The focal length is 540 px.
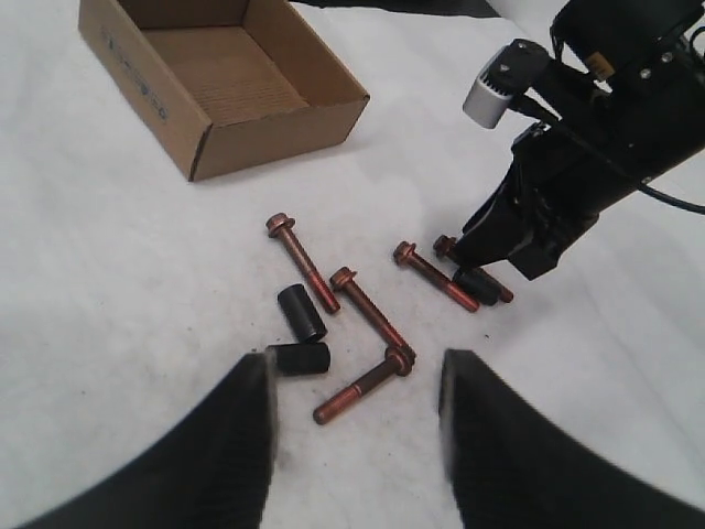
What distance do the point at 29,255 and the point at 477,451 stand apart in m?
0.27

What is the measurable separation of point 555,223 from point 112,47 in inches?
12.09

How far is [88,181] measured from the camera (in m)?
0.32

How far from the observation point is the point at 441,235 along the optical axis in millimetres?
433

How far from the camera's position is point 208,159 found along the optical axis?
34.3 centimetres

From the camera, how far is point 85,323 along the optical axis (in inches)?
10.68

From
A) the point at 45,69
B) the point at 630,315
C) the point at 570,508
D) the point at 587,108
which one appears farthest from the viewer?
the point at 630,315

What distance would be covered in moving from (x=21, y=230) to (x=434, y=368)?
25.0 cm

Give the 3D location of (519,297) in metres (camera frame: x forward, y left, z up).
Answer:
(0.430, -0.131, -0.044)

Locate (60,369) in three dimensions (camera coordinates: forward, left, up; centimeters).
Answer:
(25.3, 13.5, -5.9)

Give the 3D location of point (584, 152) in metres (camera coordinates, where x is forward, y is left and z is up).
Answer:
(0.294, -0.124, 0.047)

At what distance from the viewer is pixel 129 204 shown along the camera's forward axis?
1.069 ft

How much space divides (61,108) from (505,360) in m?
0.34

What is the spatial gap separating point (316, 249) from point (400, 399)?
0.11m

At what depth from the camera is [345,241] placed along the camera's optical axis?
38.3 cm

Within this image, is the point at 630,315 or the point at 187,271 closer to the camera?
the point at 187,271

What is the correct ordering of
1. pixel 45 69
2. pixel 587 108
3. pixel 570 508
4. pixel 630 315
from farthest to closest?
pixel 630 315 → pixel 45 69 → pixel 587 108 → pixel 570 508

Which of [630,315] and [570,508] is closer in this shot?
[570,508]

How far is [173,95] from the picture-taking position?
0.33 m

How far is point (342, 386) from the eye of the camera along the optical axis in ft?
1.02

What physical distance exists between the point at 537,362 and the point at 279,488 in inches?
8.49

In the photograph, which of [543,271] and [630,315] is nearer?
[543,271]

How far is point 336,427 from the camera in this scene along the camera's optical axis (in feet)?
0.97
